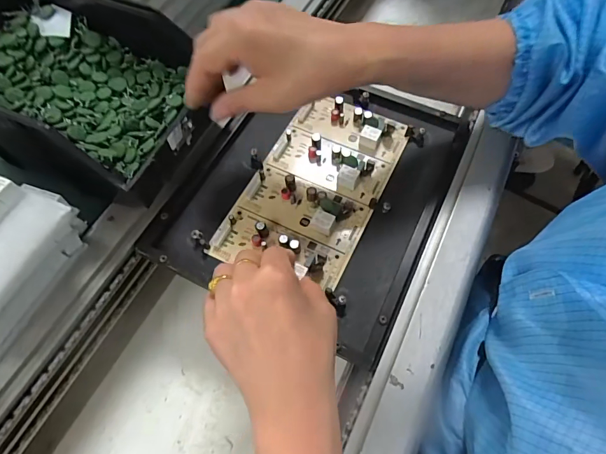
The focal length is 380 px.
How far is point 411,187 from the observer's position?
1.266ft

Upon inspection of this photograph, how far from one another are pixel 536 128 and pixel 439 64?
11.5 cm

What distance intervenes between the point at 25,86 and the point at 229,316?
29.6 cm

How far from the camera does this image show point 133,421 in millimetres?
396

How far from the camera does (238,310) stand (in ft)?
0.821

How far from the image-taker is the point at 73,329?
1.110 feet

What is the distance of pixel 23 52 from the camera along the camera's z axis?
36.9 centimetres

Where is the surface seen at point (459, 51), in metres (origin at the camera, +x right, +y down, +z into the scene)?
(0.121, -0.136, 0.293)

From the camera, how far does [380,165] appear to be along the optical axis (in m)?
0.396

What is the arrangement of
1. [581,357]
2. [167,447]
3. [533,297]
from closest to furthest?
1. [581,357]
2. [533,297]
3. [167,447]

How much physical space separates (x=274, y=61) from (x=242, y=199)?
14.8 centimetres

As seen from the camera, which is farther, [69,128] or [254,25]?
[69,128]

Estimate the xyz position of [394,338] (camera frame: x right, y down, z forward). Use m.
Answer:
(0.076, 0.092, 0.314)

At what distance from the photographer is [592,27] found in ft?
0.946

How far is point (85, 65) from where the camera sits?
15.19 inches

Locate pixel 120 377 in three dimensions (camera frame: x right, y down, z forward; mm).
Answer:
(-191, 159, 414)

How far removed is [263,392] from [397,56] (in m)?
0.246

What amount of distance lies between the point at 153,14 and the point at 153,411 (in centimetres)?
37.9

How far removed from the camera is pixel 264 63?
27.3cm

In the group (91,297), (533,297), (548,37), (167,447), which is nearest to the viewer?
(533,297)

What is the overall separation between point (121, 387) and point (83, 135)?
10.09 inches

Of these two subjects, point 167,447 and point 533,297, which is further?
point 167,447

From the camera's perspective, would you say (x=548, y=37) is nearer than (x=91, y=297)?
Yes
